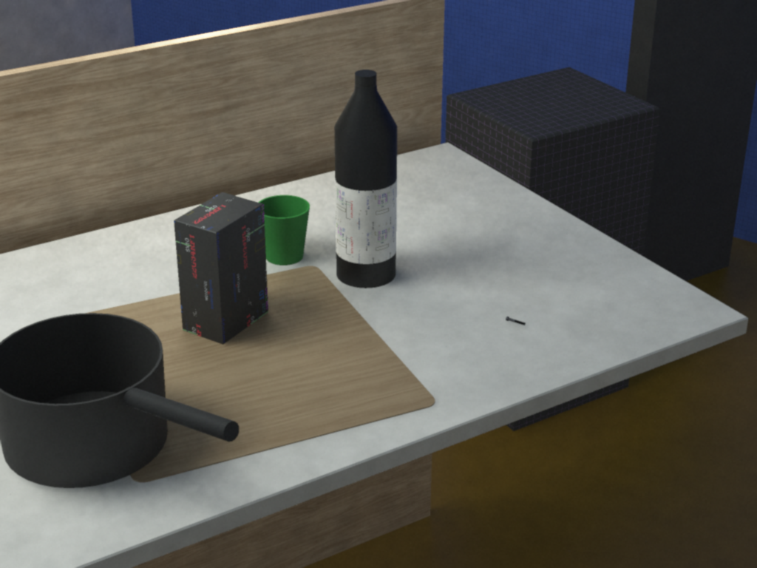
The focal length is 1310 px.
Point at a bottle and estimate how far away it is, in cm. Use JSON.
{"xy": [366, 187], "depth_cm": 181.8}
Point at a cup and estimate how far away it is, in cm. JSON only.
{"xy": [285, 228], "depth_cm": 191.6}
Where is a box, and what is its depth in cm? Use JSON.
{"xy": [222, 267], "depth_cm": 170.4}
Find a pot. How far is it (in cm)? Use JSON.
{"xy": [85, 374], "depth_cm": 163.6}
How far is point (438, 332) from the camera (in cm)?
178.8
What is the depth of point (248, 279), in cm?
176.4
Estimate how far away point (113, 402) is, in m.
1.446
